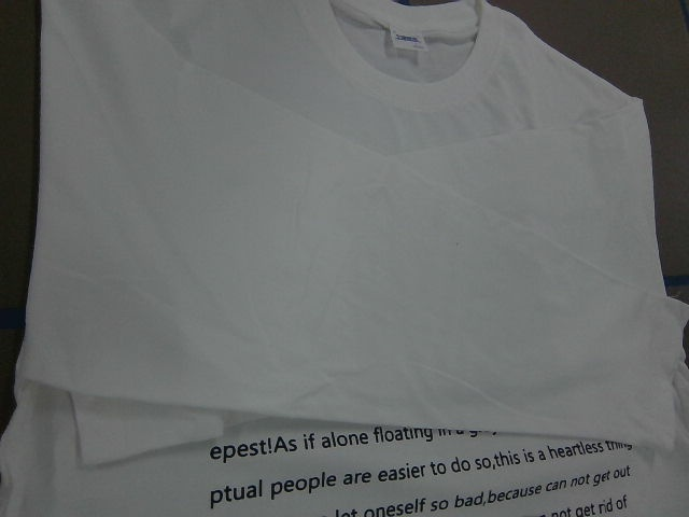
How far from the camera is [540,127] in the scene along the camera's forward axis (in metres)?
0.442

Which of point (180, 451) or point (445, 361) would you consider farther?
point (445, 361)

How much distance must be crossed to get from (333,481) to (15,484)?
6.40 inches

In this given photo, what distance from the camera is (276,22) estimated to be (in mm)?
362

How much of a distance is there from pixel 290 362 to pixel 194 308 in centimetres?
6.4

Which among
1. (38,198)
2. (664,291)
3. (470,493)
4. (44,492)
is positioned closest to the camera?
(44,492)

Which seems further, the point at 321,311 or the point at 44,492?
the point at 321,311

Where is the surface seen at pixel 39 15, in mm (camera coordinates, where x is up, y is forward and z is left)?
(147, 296, 182)

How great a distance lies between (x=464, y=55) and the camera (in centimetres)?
42.9

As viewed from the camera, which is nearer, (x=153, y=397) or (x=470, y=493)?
(x=153, y=397)

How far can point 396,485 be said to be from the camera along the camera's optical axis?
0.309 metres

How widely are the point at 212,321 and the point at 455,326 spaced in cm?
16.8

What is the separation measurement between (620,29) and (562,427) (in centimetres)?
42.7

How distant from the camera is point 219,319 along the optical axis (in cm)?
29.1

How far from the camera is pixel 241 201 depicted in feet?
1.039

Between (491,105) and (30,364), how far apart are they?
1.243 feet

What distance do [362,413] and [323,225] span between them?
12.3cm

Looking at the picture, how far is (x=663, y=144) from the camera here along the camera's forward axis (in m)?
0.510

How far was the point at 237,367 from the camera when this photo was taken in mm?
285

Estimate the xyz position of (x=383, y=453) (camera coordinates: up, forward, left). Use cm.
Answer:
(-12.0, 31.2, -2.4)

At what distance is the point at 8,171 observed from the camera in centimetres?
27.0

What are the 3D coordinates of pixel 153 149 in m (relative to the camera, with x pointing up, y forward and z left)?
(0.068, 0.303, 0.116)

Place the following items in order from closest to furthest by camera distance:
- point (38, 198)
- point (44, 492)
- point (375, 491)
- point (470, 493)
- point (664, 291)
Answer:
point (44, 492) < point (38, 198) < point (375, 491) < point (470, 493) < point (664, 291)
